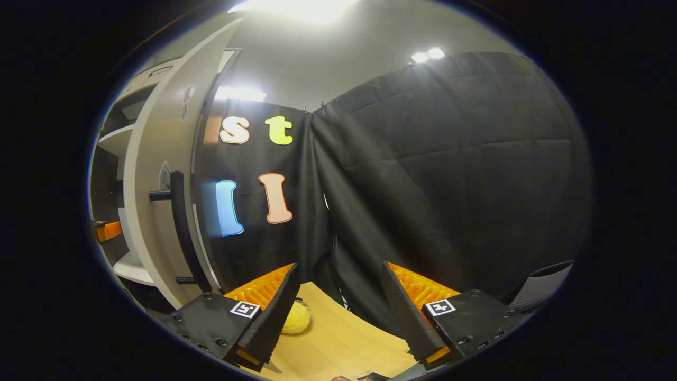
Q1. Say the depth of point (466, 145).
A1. ~48 cm

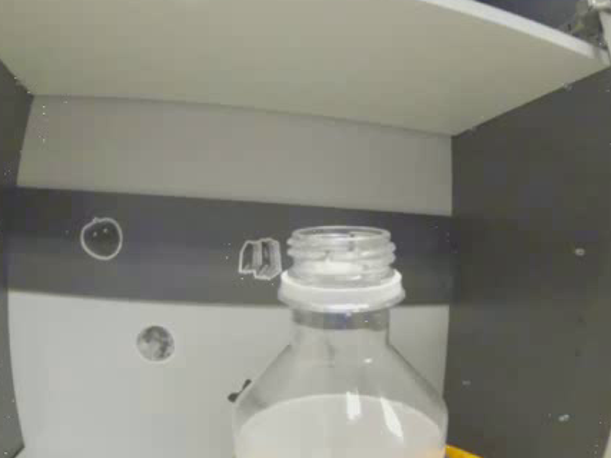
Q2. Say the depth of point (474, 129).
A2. ~51 cm

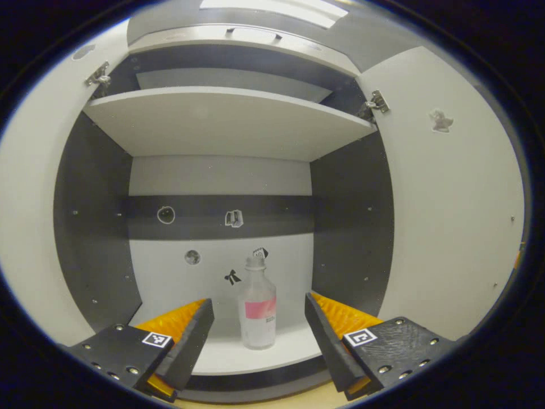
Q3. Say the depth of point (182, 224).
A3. ~39 cm

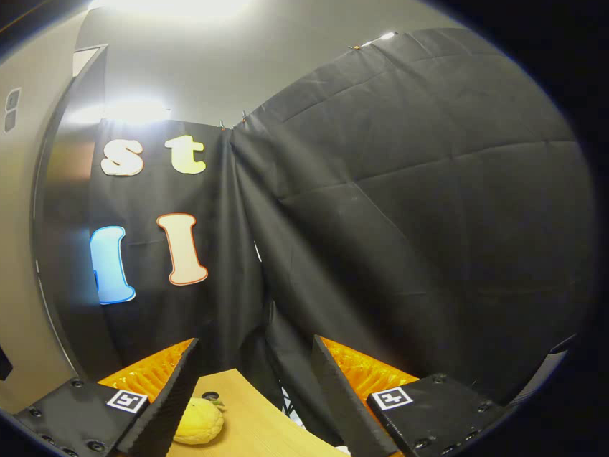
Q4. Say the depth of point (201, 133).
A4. ~104 cm

